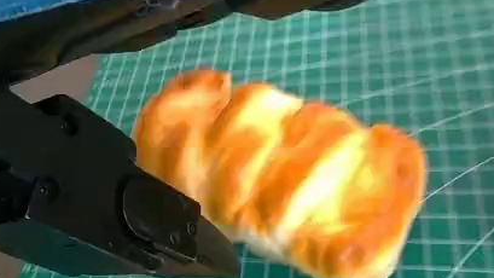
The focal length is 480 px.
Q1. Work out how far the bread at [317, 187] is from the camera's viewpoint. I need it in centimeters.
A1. 16

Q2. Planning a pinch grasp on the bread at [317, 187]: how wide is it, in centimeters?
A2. 6

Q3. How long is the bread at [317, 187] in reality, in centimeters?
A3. 11

